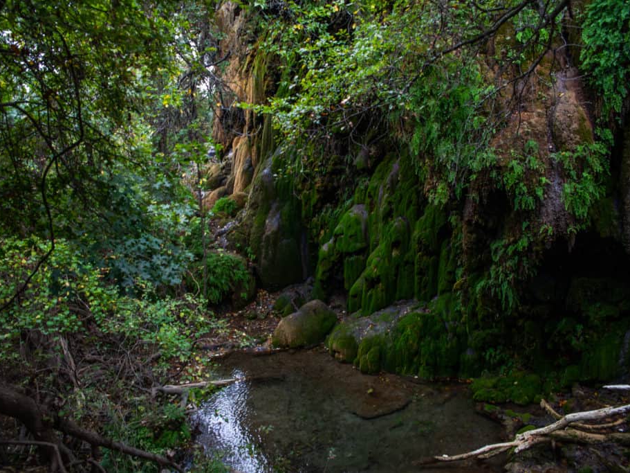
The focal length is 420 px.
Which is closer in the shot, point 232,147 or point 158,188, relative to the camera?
point 158,188

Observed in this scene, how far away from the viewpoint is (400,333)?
316 inches

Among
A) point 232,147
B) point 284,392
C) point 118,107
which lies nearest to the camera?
point 118,107

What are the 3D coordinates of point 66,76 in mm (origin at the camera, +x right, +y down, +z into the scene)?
(-1677, -1076, 2749)

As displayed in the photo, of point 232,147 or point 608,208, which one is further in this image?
point 232,147

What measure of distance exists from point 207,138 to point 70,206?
4.16 feet

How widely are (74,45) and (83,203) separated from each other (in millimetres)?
1089

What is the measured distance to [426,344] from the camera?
7.70 m

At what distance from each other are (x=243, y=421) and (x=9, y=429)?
3047mm

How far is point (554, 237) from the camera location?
5.98 m

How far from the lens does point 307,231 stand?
42.3 ft

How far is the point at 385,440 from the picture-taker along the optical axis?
18.5 ft

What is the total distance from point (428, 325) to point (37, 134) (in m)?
6.80

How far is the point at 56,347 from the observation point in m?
4.34

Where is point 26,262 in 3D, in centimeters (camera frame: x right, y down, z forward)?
(-288, 26, 407)

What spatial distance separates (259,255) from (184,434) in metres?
8.10

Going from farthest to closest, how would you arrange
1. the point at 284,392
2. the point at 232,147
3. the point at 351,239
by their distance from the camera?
the point at 232,147, the point at 351,239, the point at 284,392

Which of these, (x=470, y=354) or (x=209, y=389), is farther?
(x=470, y=354)

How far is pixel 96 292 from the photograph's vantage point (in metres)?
4.42

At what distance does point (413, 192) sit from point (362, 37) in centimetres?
386

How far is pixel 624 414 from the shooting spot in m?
4.90

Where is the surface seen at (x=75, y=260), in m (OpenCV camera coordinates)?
(-2.28, 0.22, 3.88)

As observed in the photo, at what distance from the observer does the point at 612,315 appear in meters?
6.18
